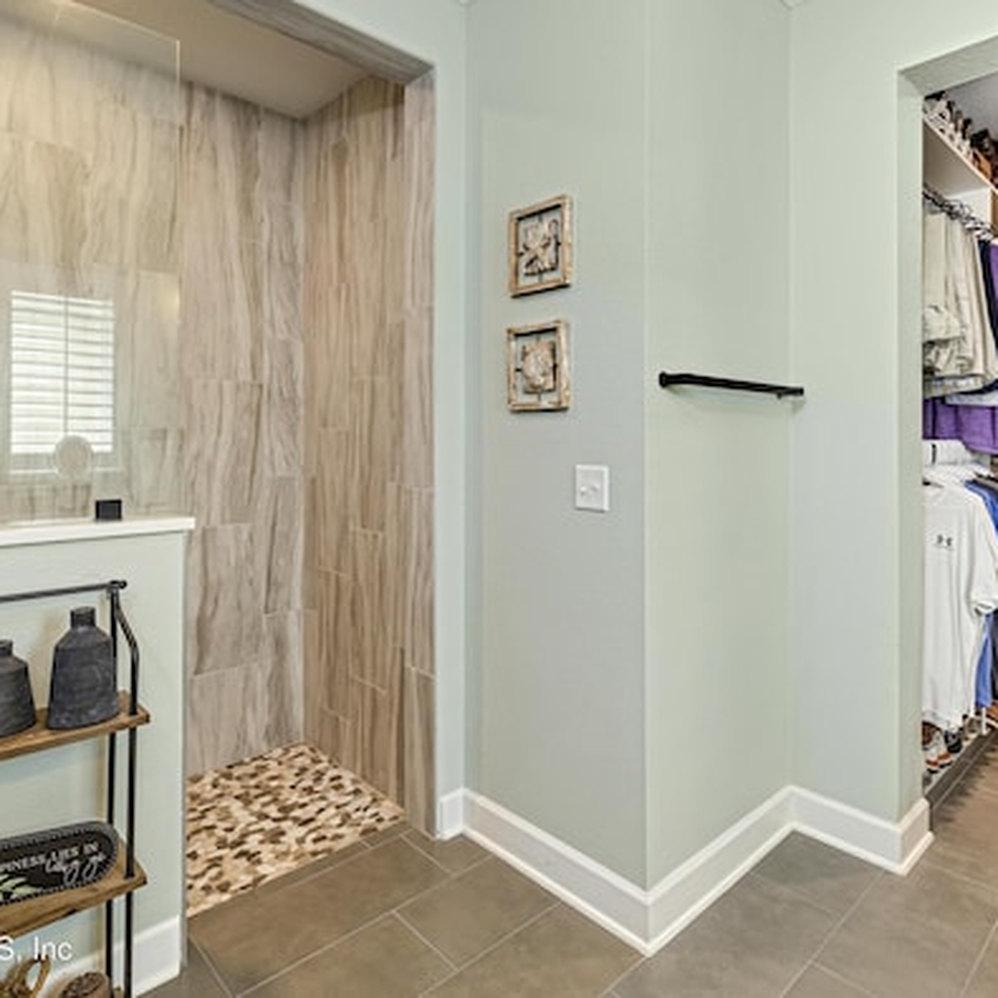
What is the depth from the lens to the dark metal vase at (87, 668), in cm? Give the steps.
Edges: (82, 606), (82, 728)
True size parallel to the image plane ≈ 24.4 cm
Size in the image = 728 - 606 = 122 px
Focal length ≈ 710 px
Depth = focal length × true size / size in the image = 710 × 24.4 / 122 = 142.0 cm
